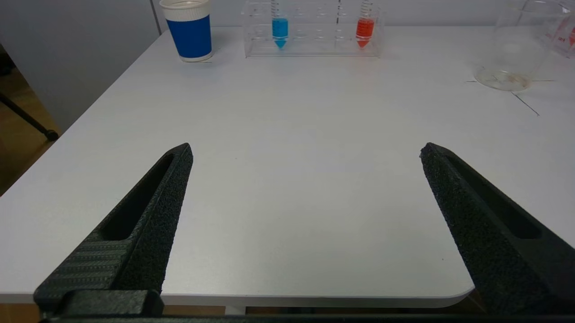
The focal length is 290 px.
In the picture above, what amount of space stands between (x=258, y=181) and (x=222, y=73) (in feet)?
0.853

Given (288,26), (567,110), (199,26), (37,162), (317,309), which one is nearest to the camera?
(317,309)

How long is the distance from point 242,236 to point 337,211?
87 mm

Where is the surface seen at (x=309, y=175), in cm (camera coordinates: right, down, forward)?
(2.6, 1.7, 29.6)

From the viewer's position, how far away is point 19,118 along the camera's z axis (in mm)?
1967

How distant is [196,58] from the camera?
511mm

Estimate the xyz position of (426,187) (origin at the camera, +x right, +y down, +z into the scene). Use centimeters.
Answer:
(13.8, 2.8, 28.0)

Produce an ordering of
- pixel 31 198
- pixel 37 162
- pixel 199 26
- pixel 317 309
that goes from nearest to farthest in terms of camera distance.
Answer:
pixel 317 309 < pixel 31 198 < pixel 37 162 < pixel 199 26

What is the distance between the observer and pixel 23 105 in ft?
6.824

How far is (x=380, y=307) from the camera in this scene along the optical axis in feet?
0.694

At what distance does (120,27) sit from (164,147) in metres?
0.540

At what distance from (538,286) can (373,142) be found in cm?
28.0

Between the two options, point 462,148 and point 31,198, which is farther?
point 462,148

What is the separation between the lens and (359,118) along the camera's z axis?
0.371 metres

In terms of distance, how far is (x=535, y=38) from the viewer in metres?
0.382

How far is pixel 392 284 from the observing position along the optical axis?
21.1 cm

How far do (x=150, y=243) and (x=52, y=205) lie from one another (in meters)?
0.268

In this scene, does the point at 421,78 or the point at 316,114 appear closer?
the point at 316,114

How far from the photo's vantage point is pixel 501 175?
0.954 ft

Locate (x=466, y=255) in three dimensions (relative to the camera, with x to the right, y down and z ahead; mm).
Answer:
(55, 29, 87)

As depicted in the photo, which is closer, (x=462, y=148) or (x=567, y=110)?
(x=462, y=148)

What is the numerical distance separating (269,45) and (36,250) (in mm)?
455

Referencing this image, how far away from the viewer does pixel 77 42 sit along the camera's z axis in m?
0.725
